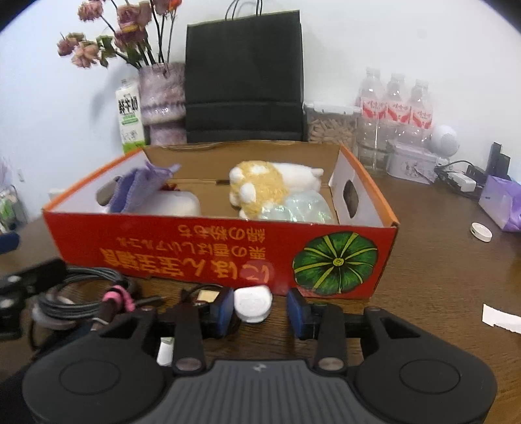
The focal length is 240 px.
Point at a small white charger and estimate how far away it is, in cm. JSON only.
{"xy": [253, 301], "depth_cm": 16.2}
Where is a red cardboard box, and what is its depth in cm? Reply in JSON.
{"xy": [208, 254], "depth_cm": 17.1}
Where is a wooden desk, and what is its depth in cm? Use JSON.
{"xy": [439, 277], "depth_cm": 19.7}
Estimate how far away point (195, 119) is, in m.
0.48
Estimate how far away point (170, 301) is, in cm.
18.4
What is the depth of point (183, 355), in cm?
6.0
